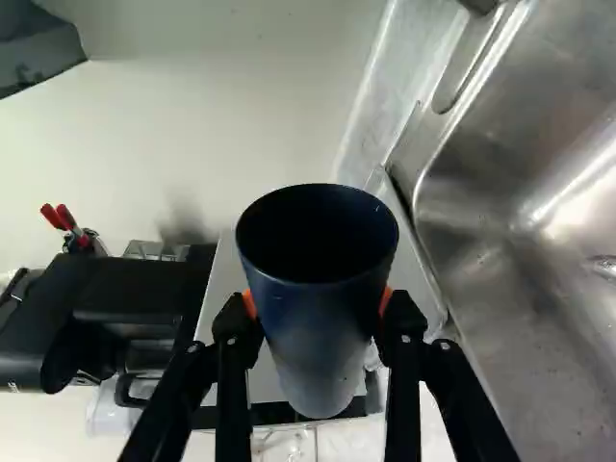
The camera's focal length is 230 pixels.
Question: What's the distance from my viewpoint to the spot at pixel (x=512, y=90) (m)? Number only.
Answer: 0.266

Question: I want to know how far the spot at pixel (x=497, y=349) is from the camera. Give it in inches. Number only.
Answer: 10.7

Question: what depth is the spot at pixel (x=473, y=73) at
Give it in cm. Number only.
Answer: 26.9

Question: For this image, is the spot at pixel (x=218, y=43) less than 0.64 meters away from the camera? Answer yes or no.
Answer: yes

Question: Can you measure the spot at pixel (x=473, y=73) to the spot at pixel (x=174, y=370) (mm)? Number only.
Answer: 397

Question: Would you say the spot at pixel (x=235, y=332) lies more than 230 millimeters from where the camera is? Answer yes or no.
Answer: no

